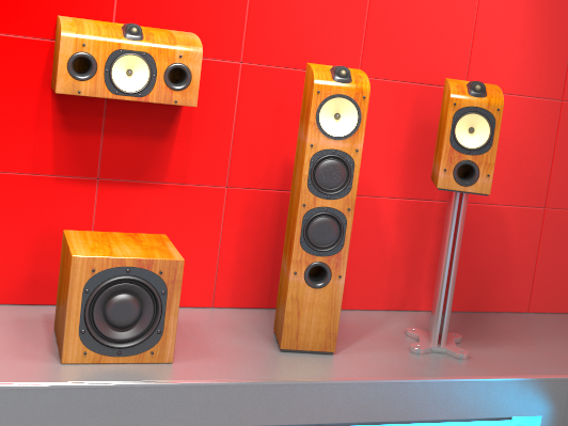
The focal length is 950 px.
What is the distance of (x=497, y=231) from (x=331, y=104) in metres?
1.30

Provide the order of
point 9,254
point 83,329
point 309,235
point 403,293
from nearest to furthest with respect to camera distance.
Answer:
point 83,329 < point 309,235 < point 9,254 < point 403,293

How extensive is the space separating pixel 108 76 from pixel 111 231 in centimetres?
66

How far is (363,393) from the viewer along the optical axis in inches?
130

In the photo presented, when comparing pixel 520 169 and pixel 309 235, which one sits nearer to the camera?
pixel 309 235

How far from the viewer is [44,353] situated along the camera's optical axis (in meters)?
3.22

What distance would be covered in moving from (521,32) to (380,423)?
5.84ft

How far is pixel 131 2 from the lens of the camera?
3551 millimetres

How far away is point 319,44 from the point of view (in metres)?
3.80

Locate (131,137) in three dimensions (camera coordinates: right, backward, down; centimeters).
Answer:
(-58, -366, -29)

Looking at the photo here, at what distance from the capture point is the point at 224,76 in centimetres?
371

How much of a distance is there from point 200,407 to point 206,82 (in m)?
1.27

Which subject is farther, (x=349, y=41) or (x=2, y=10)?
(x=349, y=41)

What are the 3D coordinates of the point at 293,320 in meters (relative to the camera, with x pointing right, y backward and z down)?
(0.04, -3.46, 0.39)

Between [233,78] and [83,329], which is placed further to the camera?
[233,78]

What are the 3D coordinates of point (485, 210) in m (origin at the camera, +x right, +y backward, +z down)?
(0.90, -4.19, -0.01)

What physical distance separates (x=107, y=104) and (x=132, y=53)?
1.04ft

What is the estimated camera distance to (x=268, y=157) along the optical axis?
384 cm

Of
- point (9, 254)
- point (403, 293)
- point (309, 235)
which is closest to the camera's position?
point (309, 235)

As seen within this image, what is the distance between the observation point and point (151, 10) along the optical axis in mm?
3577

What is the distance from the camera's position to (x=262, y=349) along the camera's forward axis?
3.49 metres

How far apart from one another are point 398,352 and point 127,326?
1.05m

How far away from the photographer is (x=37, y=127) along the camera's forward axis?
356 centimetres
